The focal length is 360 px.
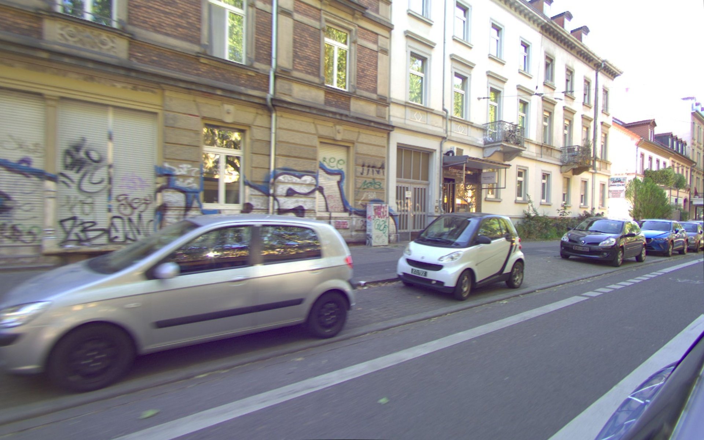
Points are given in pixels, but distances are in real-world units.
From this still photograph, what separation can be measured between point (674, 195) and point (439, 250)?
40447 mm

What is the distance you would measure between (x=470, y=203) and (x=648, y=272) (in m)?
8.37

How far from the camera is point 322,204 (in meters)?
12.3

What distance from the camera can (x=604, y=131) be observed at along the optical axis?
26.6 meters

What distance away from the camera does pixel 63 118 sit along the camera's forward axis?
26.9ft

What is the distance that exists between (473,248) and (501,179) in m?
13.4

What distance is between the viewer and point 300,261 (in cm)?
434

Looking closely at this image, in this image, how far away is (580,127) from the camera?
24577mm

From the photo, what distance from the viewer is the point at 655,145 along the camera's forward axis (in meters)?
34.4

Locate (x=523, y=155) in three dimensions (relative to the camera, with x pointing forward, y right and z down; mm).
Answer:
(20090, 9745, -3224)

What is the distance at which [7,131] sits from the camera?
7643 millimetres

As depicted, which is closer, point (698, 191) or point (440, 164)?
point (440, 164)

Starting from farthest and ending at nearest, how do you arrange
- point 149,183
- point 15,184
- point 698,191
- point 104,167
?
point 698,191 > point 149,183 > point 104,167 > point 15,184

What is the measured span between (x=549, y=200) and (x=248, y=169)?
1870 cm

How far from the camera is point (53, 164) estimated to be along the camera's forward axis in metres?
7.97

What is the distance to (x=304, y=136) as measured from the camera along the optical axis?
11.4 meters

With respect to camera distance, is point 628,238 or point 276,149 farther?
point 628,238

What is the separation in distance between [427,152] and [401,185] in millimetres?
2060

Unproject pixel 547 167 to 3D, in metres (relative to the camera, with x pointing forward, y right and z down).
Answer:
(21.76, 11.95, -2.76)

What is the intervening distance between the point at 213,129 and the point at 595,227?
13829 mm

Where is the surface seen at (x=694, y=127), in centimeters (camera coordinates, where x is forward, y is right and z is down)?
(4527, 4313, -1058)

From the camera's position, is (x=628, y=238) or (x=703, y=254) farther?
(x=703, y=254)

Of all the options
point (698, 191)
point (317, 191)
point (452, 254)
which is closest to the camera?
point (452, 254)
